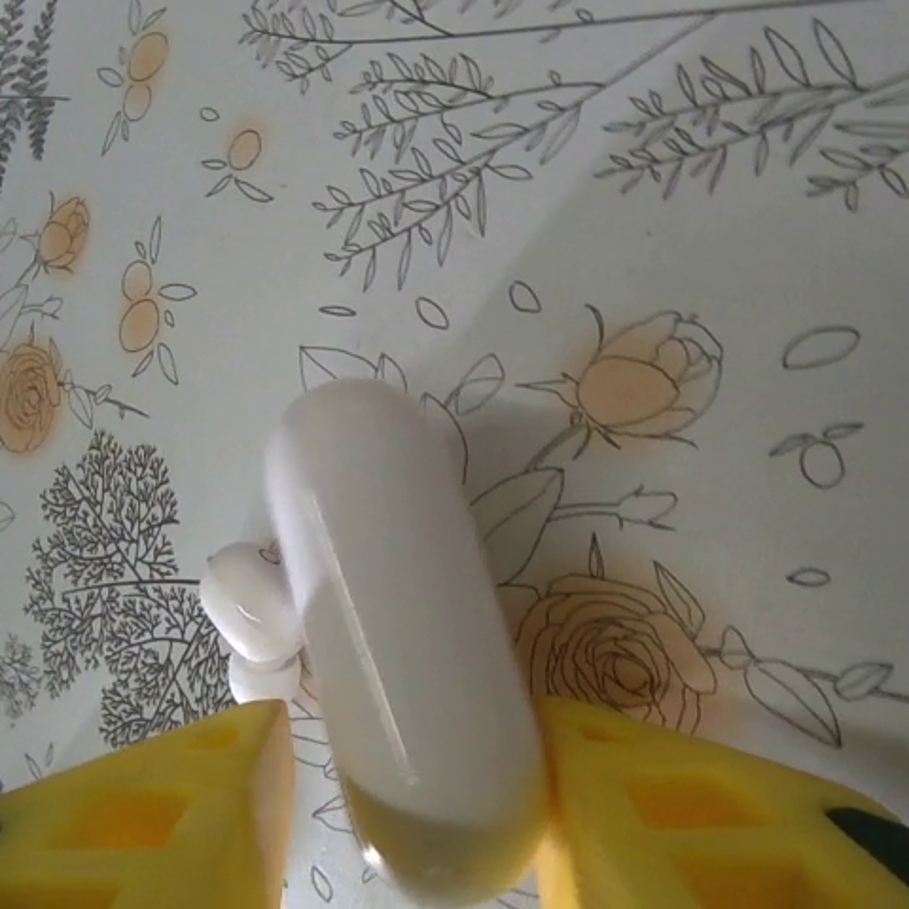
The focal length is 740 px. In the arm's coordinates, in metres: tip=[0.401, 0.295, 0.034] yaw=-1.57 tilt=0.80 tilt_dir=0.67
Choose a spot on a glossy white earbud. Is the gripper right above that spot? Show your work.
Glossy white earbud: pixel (247, 603)
Where the gripper would land: (408, 735)
Offset right in the image ≈ -0.033 m
Offset up in the image ≈ 0.016 m
Image right, in the arm's axes = (cos(yaw), sin(yaw)) = (cos(-1.57), sin(-1.57)) = (0.001, -1.000)
Image up, in the arm's axes = (-sin(yaw), cos(yaw)) = (1.000, 0.001)
Move = offset right × image right + offset up × image up = -0.033 × (0.001, -1.000) + 0.016 × (1.000, 0.001) = (0.016, 0.033) m
New position = tip + move = (0.401, 0.295) + (0.016, 0.033) = (0.417, 0.328) m
Length of the move = √(0.016² + 0.033²) = 0.037 m
Lined up (within 0.02 m)? 0.037 ≥ 0.02, so no
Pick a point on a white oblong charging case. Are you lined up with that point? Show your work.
White oblong charging case: pixel (391, 625)
Where the gripper would land: (408, 735)
Offset right in the image ≈ 0.005 m, ignoring height (the point only appears left of the landing spot because of the viewpoint)
Offset up in the image ≈ 0.015 m
Image right, in the arm's axes = (cos(yaw), sin(yaw)) = (cos(-1.57), sin(-1.57)) = (0.001, -1.000)
Image up, in the arm's axes = (-sin(yaw), cos(yaw)) = (1.000, 0.001)
Move = offset right × image right + offset up × image up = 0.005 × (0.001, -1.000) + 0.015 × (1.000, 0.001) = (0.015, -0.005) m
New position = tip + move = (0.401, 0.295) + (0.015, -0.005) = (0.416, 0.290) m
Length of the move = √(0.015² + (-0.005)²) = 0.016 m
Lined up (within 0.02 m)? 0.016 < 0.02, so yes
